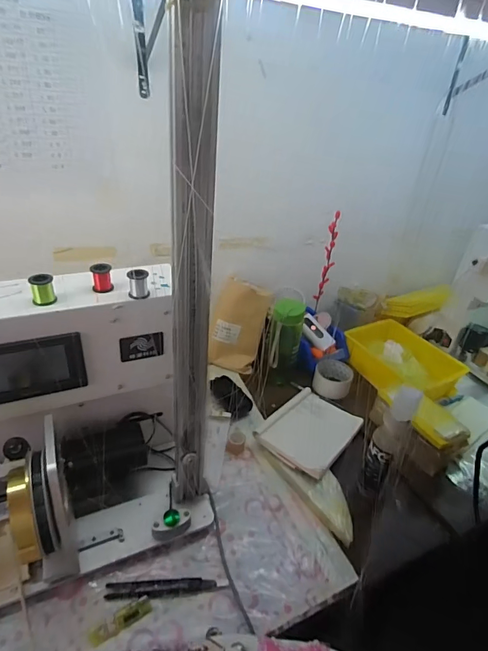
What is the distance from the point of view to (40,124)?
62.9 cm

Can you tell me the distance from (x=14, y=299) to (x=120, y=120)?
0.360m

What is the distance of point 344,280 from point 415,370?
0.920 ft

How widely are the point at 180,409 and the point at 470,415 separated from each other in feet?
2.045

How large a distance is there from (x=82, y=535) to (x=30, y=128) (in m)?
0.620

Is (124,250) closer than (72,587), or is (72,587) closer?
(72,587)

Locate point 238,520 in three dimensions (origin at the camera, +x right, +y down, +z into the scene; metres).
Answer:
(-0.009, 0.310, 0.635)

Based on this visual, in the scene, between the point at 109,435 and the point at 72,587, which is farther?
the point at 109,435

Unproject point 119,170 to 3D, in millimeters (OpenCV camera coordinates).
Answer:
(-219, -272, 700)

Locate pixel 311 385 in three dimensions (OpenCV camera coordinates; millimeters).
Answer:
(152, 137, 902)

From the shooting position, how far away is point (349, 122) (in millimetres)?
910

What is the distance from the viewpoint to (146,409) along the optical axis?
66.5 centimetres

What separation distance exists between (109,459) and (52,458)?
6.91 inches

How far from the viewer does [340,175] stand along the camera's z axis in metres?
0.967

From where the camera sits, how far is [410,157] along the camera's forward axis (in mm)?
905

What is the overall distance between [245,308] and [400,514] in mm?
511

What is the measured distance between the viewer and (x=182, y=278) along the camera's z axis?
428 mm

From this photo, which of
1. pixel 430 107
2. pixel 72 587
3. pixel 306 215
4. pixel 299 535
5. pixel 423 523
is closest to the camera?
pixel 72 587

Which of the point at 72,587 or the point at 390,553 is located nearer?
the point at 72,587

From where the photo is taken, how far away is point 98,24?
0.585 meters

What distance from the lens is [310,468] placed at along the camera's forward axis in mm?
687

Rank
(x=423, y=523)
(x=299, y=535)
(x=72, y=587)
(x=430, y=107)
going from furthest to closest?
(x=430, y=107), (x=423, y=523), (x=299, y=535), (x=72, y=587)

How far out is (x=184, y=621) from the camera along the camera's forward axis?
0.515 meters
